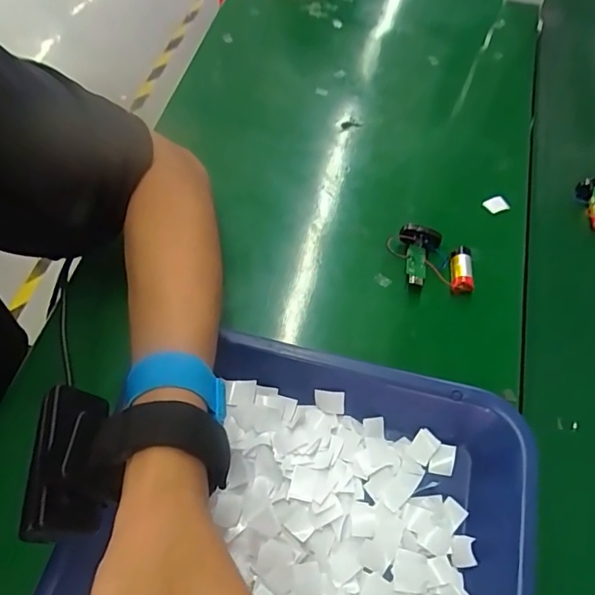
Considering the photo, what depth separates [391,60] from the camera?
543mm

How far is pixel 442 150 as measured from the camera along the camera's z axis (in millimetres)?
485

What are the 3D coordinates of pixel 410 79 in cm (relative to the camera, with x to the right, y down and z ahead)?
(11.6, -22.1, 53.3)

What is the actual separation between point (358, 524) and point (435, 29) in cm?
52.4

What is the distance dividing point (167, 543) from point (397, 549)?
0.508 ft

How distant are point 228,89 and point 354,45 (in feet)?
0.482

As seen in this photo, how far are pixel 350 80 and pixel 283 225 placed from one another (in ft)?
0.643

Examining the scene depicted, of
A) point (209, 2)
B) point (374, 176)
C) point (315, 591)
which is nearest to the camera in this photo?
point (315, 591)

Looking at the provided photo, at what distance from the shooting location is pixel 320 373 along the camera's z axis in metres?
0.320

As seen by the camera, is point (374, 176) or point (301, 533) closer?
point (301, 533)

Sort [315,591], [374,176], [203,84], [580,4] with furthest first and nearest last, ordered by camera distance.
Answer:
[580,4] > [203,84] > [374,176] > [315,591]

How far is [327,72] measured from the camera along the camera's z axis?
0.521 m

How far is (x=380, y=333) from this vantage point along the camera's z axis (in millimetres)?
377

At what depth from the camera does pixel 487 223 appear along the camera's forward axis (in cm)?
43.2

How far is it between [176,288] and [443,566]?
22.4 cm

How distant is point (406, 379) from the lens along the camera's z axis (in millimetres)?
316

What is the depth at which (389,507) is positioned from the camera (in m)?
0.294

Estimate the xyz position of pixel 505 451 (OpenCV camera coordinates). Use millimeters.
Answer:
(134, 99, 310)

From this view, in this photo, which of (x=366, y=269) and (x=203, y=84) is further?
(x=203, y=84)

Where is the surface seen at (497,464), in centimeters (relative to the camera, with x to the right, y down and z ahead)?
(13.0, 10.9, 31.3)

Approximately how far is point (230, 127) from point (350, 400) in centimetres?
29.1

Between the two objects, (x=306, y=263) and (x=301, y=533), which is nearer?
(x=301, y=533)

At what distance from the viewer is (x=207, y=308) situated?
28.1 cm
